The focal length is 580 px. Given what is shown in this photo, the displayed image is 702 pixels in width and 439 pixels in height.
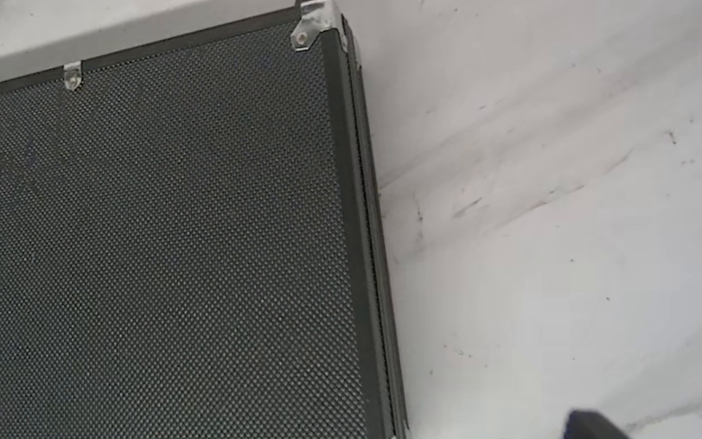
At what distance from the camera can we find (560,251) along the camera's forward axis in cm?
29.9

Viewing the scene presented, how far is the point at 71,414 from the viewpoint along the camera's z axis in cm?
27.7

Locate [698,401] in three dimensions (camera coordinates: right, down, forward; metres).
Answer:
(0.144, 0.068, 0.283)

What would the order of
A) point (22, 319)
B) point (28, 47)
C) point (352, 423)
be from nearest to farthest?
point (352, 423) < point (22, 319) < point (28, 47)

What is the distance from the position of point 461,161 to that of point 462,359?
91 millimetres

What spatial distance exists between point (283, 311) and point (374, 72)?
137mm

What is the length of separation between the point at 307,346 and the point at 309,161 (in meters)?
0.074

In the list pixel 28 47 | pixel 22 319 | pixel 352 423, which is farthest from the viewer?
pixel 28 47

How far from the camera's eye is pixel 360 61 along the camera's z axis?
32.6 centimetres

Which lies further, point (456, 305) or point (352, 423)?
point (456, 305)

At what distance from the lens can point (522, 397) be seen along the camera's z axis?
29.7 centimetres

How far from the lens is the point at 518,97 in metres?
0.308

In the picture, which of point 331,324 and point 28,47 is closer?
point 331,324

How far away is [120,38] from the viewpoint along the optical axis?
359mm

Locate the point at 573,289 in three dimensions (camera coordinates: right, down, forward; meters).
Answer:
(0.101, 0.027, 0.296)

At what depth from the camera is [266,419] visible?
26.0 centimetres

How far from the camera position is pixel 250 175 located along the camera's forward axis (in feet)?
0.881

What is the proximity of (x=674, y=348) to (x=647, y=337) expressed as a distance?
1.1 centimetres

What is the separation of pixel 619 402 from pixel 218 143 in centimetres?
20.9

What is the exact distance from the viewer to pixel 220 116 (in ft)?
0.899

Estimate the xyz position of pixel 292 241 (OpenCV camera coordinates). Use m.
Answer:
(-0.028, 0.008, 0.263)

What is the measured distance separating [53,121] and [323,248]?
0.540ft

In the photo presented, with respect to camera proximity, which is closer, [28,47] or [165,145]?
[165,145]
